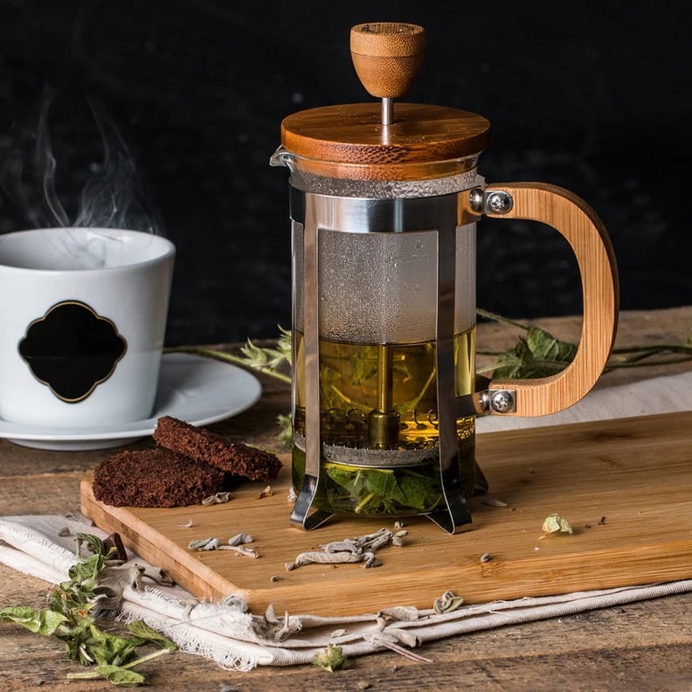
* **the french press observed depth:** 75 centimetres
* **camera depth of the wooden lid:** 72 centimetres
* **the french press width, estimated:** 13 centimetres
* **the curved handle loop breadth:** 6 centimetres
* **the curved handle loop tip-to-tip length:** 9 centimetres
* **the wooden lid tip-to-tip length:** 8 centimetres
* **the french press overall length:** 19 centimetres
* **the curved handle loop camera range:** 75 centimetres
